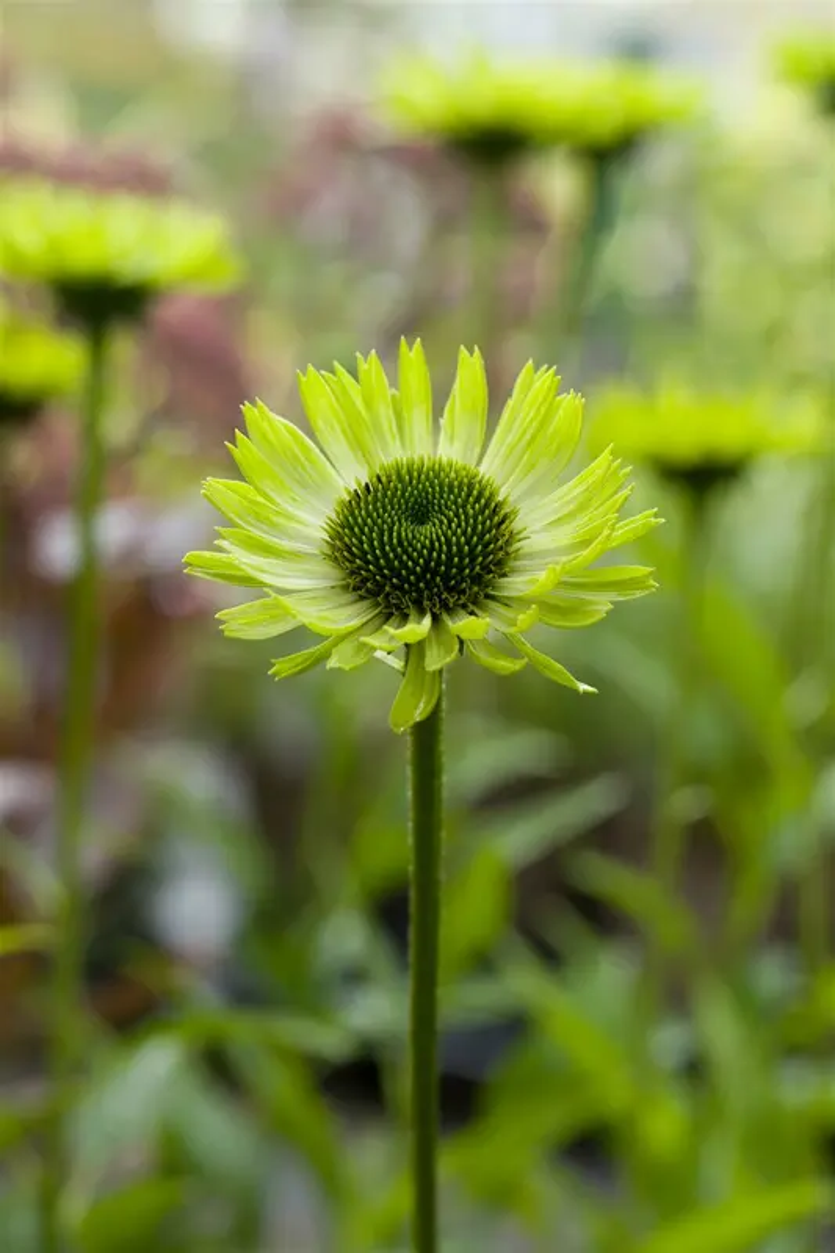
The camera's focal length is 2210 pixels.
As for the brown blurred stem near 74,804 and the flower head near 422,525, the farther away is the brown blurred stem.
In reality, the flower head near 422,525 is 3 inches wide.
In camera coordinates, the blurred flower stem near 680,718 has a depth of 25 inches.
